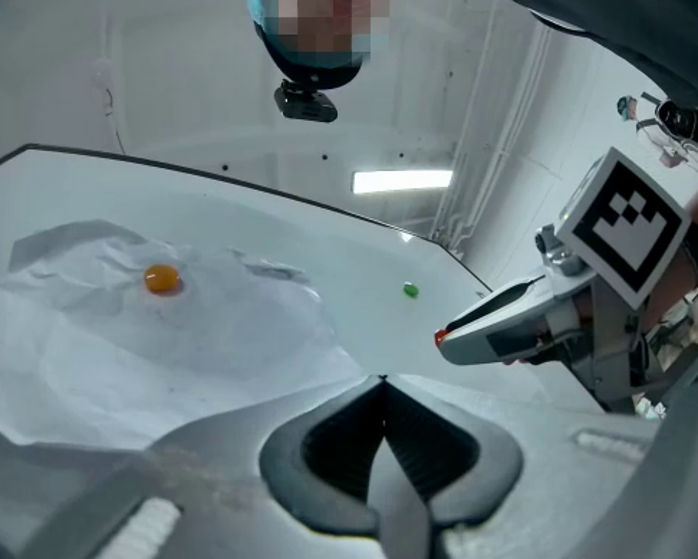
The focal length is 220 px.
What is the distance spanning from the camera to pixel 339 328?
225mm

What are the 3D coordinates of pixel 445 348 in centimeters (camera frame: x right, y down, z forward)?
(8.0, 5.9, 16.8)

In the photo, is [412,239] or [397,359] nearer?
[397,359]

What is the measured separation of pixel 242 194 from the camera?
0.36m

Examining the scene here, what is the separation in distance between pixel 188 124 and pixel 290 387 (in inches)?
98.97

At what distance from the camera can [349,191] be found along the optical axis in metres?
2.71

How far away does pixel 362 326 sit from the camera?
24.2cm

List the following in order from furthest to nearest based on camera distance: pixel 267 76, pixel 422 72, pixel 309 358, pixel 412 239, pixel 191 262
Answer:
pixel 422 72
pixel 267 76
pixel 412 239
pixel 191 262
pixel 309 358

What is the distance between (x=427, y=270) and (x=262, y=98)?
2.31 meters

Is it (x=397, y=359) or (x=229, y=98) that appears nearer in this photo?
(x=397, y=359)

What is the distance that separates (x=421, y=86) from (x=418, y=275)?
9.673ft

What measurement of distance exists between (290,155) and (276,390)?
252.6cm

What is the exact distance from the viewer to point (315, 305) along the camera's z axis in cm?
21.7

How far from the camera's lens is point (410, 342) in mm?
253

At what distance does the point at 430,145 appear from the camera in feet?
8.62

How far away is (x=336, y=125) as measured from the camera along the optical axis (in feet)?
6.83

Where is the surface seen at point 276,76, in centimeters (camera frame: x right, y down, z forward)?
(-74.9, -190.1, 154.1)

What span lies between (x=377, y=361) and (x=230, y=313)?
142mm

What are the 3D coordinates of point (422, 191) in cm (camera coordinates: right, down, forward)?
(110.8, -132.9, 299.1)

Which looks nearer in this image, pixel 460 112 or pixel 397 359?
pixel 397 359

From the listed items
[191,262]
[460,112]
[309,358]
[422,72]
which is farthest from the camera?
[460,112]

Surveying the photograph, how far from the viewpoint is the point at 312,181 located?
244.2cm

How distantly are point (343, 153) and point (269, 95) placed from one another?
1.04 metres
